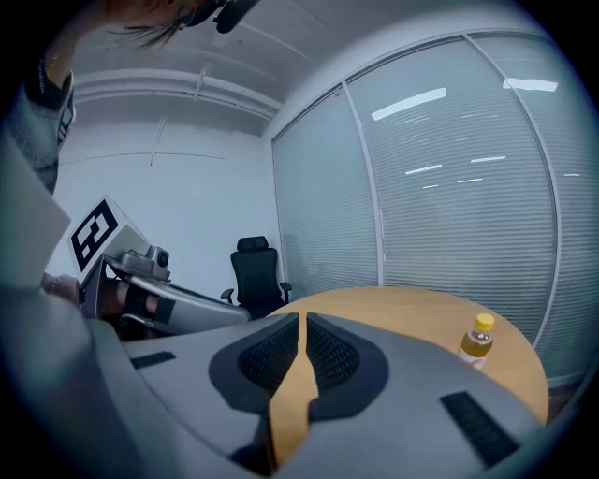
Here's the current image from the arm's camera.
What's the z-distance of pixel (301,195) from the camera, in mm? Roughly 1277 millimeters
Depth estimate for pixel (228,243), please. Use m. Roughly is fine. Roughly 1.46 meters
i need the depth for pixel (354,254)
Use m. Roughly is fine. Roughly 0.96 meters
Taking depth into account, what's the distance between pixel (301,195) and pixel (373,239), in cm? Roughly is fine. Roughly 76 centimeters
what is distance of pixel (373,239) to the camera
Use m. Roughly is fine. Roughly 0.85 meters
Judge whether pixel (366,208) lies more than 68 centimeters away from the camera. Yes
